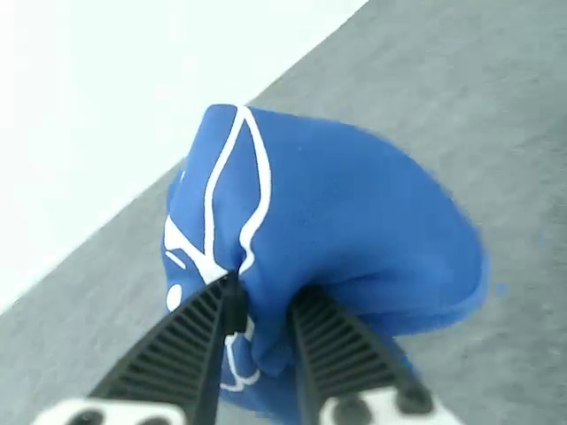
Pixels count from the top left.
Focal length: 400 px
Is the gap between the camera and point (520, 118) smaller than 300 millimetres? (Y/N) N
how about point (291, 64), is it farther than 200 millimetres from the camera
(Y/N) Y
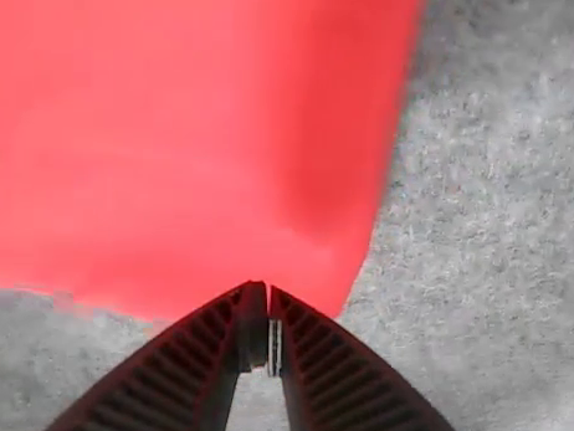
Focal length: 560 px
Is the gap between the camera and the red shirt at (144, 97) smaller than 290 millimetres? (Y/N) Y
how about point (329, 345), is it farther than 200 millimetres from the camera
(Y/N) N
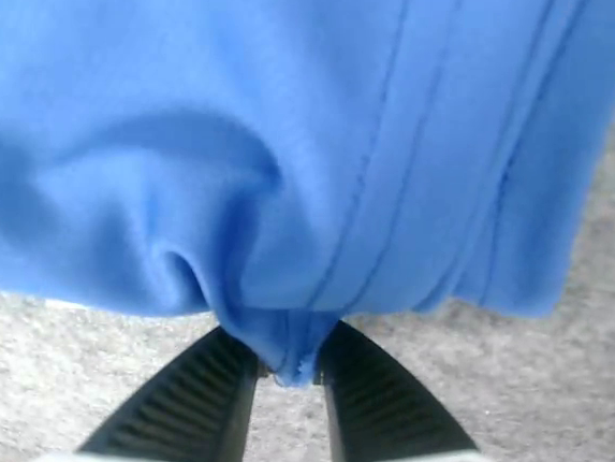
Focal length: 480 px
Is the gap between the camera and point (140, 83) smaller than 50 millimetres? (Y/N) N
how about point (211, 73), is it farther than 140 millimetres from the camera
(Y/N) N
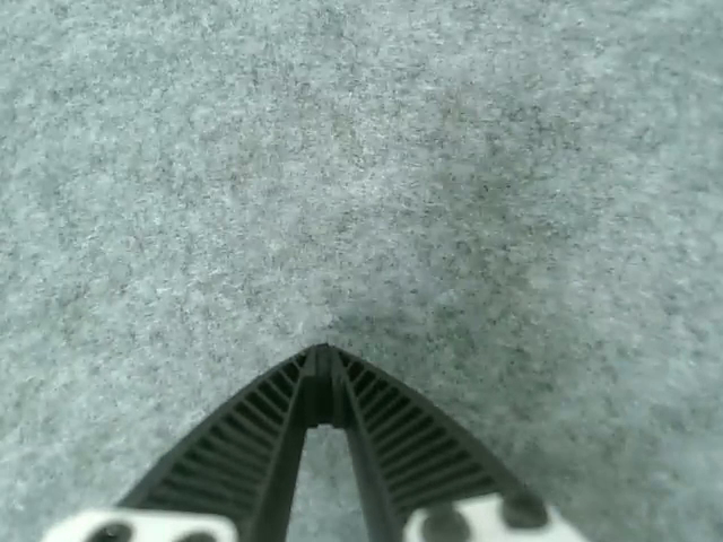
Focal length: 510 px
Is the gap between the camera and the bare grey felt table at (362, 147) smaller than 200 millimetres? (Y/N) Y
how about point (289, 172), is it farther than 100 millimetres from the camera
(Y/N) Y
